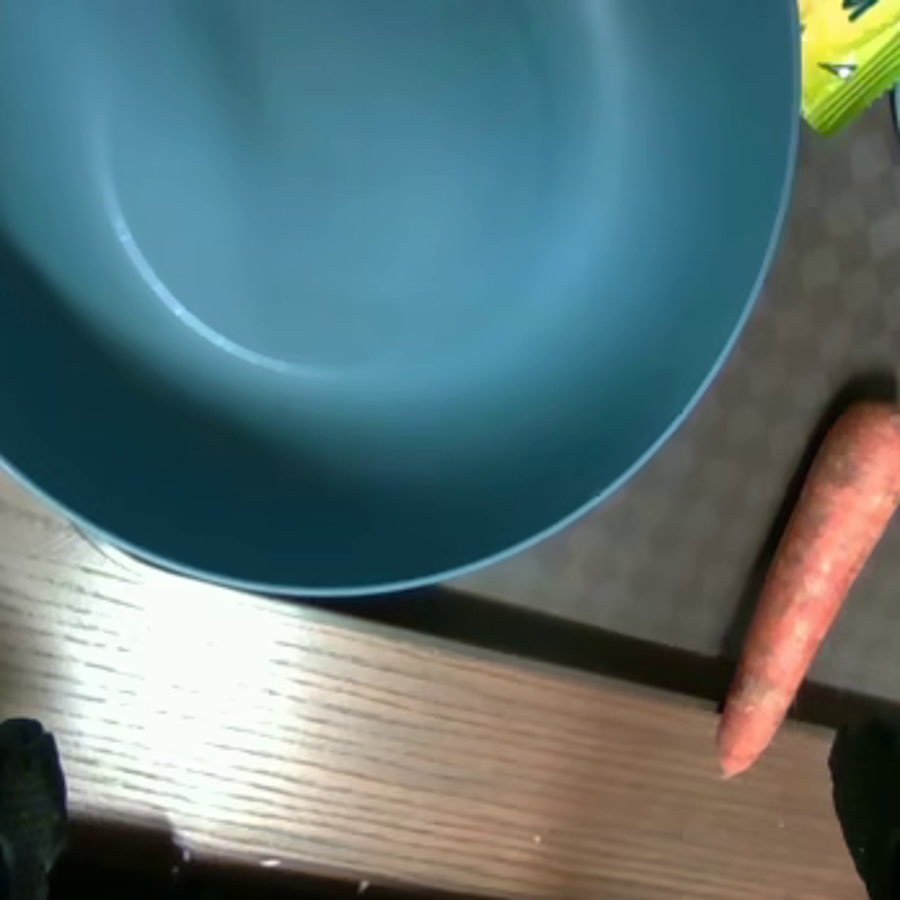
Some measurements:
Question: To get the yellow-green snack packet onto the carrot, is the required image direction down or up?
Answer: Down

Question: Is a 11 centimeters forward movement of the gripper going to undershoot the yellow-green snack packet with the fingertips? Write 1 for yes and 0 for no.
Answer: 1

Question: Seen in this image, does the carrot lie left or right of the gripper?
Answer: Right

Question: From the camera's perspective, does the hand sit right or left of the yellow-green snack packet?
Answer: Left

